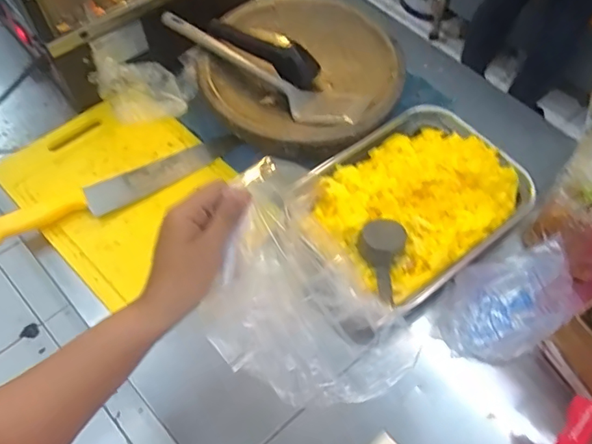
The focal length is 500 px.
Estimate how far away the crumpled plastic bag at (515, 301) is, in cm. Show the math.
Opposite edges: (437, 332), (573, 284)
Real span ~ 17.2 cm
Span in pixels = sqrt((573 - 437)**2 + (332 - 284)**2) = 144 px
Depth = focal length * real span / span in pixels = 500 * 17.2 / 144 = 59.7 cm
